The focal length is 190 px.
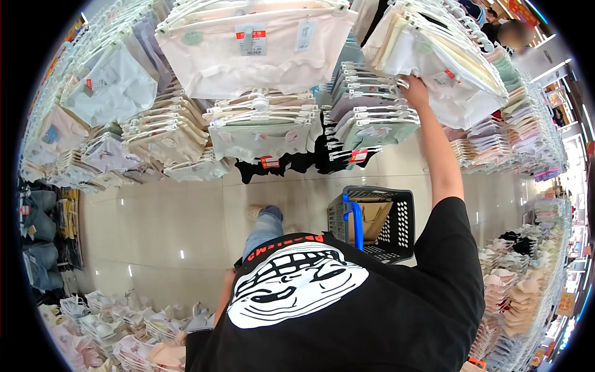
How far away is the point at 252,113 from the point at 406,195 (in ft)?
2.974

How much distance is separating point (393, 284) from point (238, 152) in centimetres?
62.6

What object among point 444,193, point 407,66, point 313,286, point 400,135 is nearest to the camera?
point 313,286

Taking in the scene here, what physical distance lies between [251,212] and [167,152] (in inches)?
30.25

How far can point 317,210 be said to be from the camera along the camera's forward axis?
139.4cm

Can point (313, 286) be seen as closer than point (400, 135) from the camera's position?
Yes

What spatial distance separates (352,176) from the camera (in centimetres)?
158.6

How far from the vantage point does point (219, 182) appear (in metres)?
1.306

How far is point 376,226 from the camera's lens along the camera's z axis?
3.926 ft

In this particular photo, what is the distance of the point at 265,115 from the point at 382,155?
1.190 m

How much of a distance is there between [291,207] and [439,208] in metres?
1.152

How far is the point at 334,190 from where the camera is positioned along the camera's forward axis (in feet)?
4.795

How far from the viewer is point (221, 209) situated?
4.232 ft

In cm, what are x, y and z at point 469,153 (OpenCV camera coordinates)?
(109.7, -31.4, 94.8)

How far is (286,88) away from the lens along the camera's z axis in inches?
15.58

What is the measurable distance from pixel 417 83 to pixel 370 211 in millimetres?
810

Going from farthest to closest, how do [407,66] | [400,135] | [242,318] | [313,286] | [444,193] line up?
[400,135], [407,66], [444,193], [313,286], [242,318]

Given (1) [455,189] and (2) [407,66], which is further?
(2) [407,66]

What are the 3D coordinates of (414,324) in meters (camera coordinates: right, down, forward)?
(0.104, 0.125, 0.140)

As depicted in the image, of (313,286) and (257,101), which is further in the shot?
(257,101)

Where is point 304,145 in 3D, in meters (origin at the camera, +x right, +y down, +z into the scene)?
(-0.019, -0.184, 0.641)

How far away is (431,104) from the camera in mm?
424

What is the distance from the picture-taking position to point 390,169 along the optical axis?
1.390 metres
